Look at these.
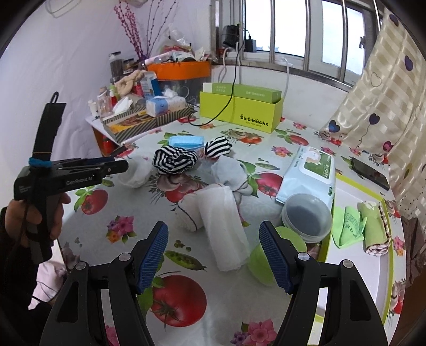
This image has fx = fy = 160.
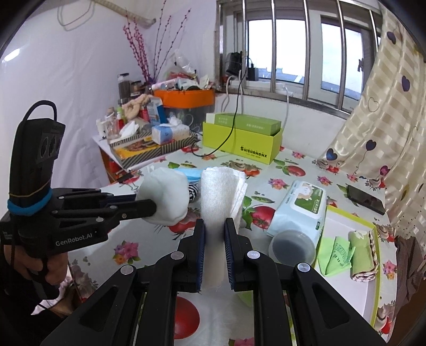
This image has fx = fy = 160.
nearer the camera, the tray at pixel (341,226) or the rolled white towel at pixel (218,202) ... The rolled white towel.
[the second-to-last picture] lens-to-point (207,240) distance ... 204 millimetres.
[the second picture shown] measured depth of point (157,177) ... 175 millimetres.
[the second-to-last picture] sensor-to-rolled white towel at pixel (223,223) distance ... 177 millimetres.
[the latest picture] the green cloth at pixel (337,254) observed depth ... 199 millimetres.
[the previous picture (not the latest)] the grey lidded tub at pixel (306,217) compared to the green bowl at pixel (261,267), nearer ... The green bowl.
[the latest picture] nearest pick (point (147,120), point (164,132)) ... Point (164,132).
